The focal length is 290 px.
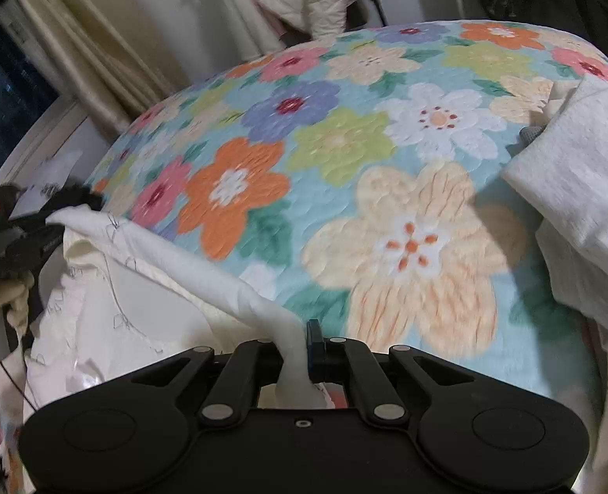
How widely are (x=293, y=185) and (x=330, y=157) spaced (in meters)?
0.047

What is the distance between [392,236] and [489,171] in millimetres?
104

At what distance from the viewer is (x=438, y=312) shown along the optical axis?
160mm

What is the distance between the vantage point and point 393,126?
27.3 cm

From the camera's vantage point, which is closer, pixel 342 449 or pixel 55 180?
pixel 342 449

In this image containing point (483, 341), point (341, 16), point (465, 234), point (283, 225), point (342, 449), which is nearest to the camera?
point (342, 449)

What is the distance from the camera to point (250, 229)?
26.5cm

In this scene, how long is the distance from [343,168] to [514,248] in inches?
6.50

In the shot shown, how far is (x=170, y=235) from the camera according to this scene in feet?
1.052

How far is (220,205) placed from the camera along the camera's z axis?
0.308m

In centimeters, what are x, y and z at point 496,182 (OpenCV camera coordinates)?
(15.2, -5.3, 19.1)

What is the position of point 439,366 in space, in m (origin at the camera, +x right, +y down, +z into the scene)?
(0.040, 0.035, 0.074)

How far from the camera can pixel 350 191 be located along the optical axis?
24.4 cm

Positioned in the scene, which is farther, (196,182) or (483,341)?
(196,182)

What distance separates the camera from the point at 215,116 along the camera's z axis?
1.628 ft

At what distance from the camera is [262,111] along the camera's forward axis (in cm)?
41.3

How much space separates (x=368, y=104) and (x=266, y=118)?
0.498 feet
